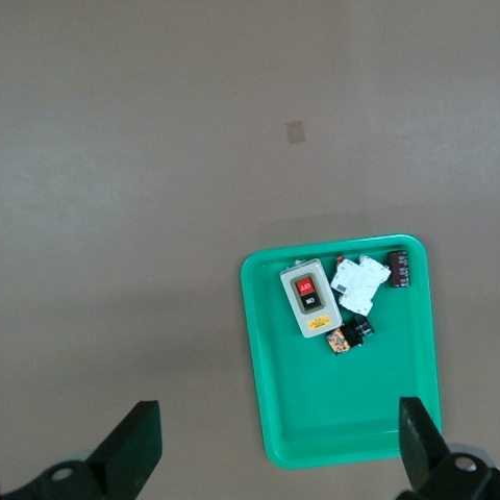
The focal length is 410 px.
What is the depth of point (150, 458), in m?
0.141
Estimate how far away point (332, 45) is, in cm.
55.9
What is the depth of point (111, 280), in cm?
59.8
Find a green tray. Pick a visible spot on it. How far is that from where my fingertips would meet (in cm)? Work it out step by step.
Where the fingertips would meet: pixel (282, 407), depth ≈ 16.4 cm
Green tray: pixel (283, 417), depth ≈ 62.2 cm
Ahead = object depth - fingertip depth = 62.2 - 16.4 = 45.8 cm
Right of the fingertips ≈ -2.6 cm
Down from the fingertips ≈ 18.9 cm
Distance = sqrt(ahead^2 + right^2 + down^2) = sqrt(45.8^2 + (-2.6)^2 + 18.9^2) = 49.6 cm
